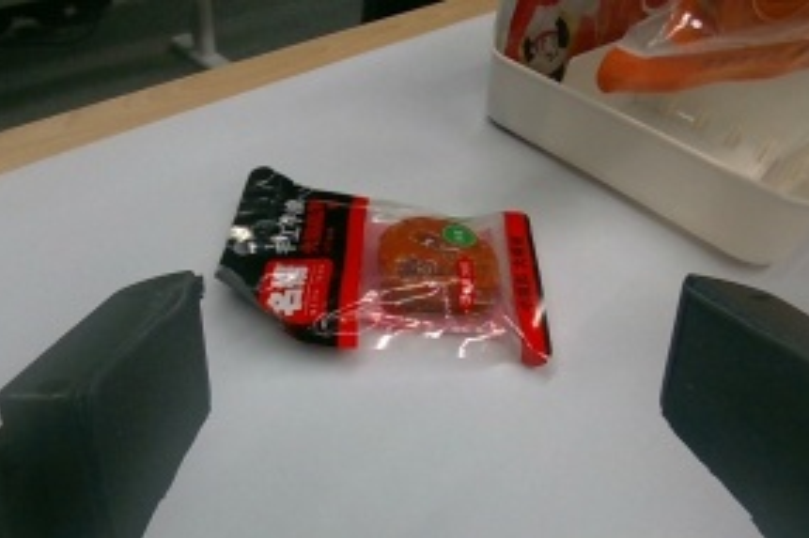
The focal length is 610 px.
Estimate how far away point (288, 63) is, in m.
0.481
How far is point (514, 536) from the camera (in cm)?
22.5
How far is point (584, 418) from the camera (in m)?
0.265
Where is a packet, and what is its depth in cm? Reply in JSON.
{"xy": [373, 274], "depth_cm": 28.9}
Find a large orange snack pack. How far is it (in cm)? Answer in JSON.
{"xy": [714, 40], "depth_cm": 27.4}
